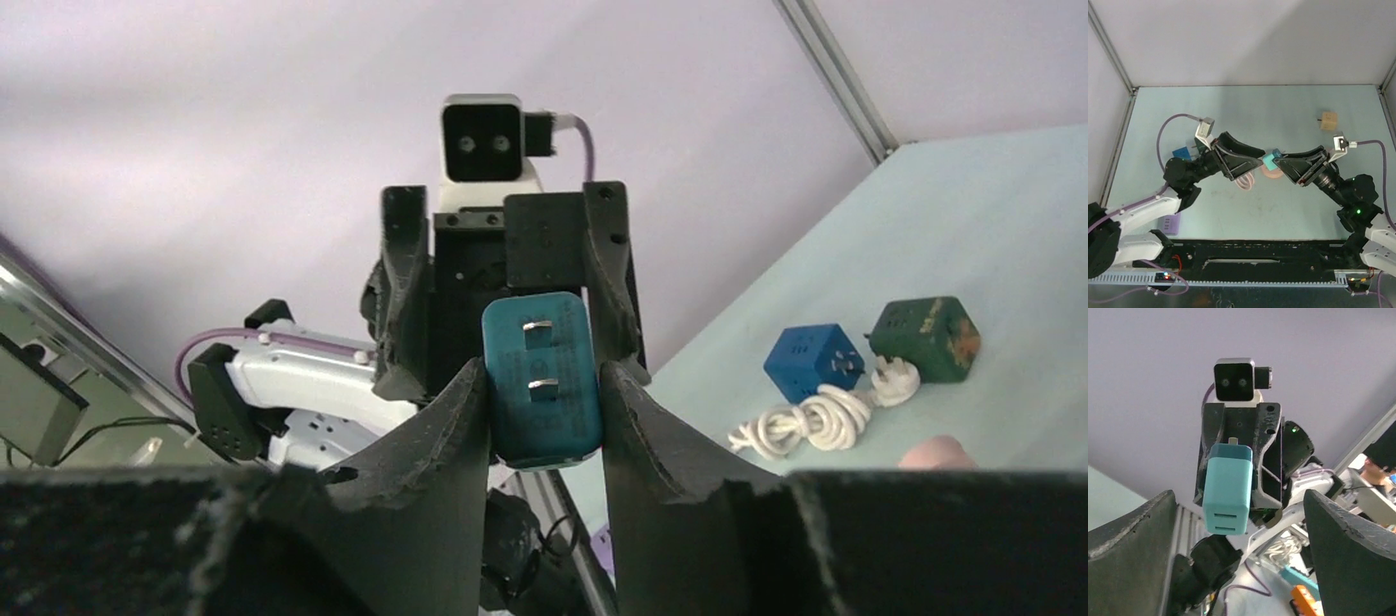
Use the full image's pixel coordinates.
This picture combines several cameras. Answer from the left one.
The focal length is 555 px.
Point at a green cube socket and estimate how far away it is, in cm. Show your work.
Pixel: (926, 339)
Edge pixels: (912, 363), (953, 297)
Size in the image = √((953 - 912)² + (363 - 297)²) = 78 px
Real size ≈ 6.3 cm
Depth = focal length × real size / size in the image = 555 × 6.3 / 78 = 44.8 cm
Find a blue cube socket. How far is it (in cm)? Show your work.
Pixel: (813, 362)
Edge pixels: (765, 372), (855, 348)
Size in the image = √((855 - 765)² + (372 - 348)²) = 93 px
Real size ≈ 8.5 cm
Depth = focal length × real size / size in the image = 555 × 8.5 / 93 = 50.7 cm
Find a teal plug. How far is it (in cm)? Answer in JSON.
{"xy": [540, 376], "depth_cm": 13.1}
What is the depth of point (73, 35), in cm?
64.9
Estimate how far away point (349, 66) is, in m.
0.710
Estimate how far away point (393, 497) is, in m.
0.066
